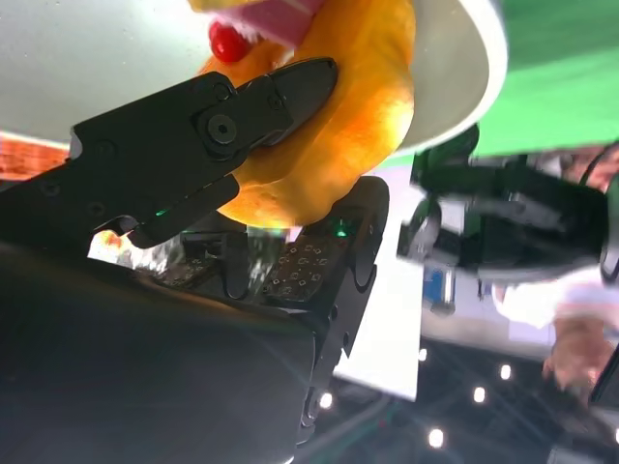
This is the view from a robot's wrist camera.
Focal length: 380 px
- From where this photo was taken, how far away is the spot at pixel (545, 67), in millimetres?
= 266
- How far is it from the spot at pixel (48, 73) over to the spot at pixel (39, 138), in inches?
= 1.6
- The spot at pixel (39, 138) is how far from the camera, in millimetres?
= 201
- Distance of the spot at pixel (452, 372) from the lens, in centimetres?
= 397.9
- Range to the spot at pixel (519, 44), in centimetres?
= 23.9
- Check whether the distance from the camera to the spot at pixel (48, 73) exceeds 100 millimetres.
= yes
